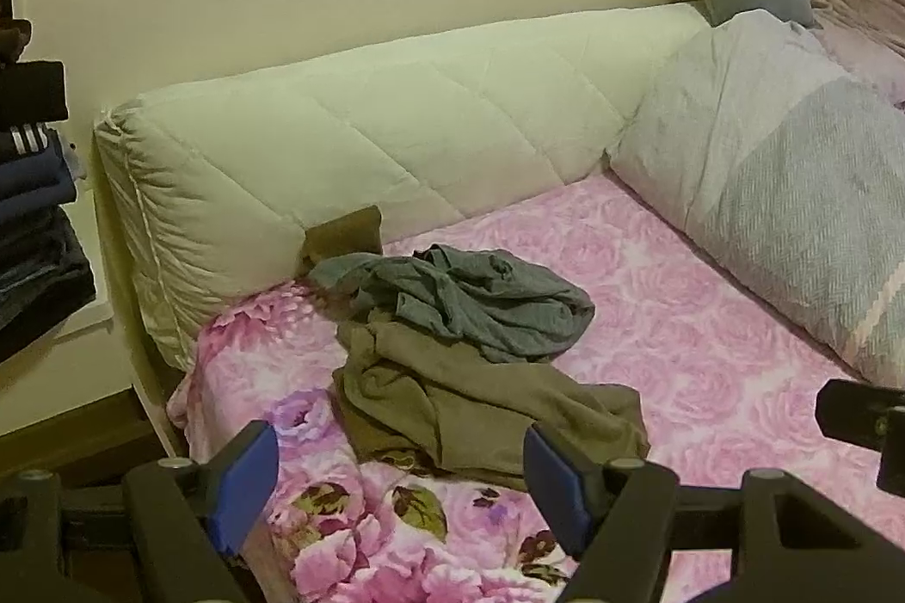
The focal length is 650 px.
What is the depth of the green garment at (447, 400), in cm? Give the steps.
Real size ≈ 35.0 cm
Edges: (334, 380), (645, 435)
Size in the image = √((645 − 334)² + (435 − 380)²) = 316 px
Distance = focal length × real size / size in the image = 650 × 35.0 / 316 = 72.0 cm
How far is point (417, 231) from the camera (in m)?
1.03
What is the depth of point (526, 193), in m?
1.10
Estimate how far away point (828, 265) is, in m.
0.76
